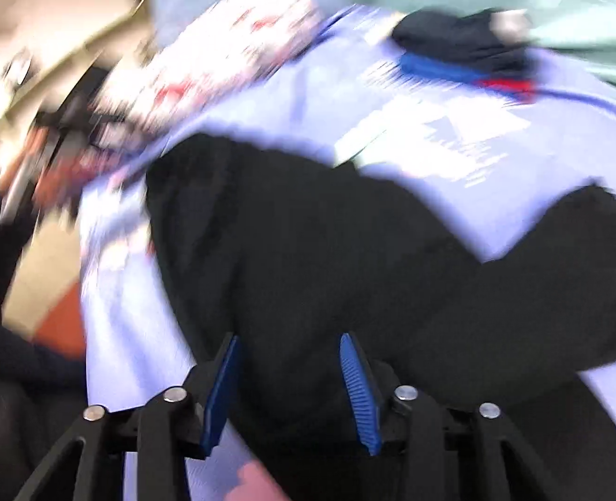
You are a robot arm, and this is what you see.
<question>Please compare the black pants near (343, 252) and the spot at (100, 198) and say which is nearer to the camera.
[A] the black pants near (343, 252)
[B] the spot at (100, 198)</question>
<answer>A</answer>
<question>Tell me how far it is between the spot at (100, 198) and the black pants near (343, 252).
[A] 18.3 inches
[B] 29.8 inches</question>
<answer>A</answer>
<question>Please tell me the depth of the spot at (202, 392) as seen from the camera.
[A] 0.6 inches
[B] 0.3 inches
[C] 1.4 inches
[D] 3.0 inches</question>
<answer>D</answer>
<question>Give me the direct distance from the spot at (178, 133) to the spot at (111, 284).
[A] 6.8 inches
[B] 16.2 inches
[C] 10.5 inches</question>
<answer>B</answer>
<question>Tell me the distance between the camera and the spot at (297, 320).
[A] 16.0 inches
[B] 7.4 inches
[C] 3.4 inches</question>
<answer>B</answer>
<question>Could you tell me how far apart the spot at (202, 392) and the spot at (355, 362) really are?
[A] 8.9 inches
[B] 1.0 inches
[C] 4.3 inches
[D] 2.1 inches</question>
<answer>D</answer>
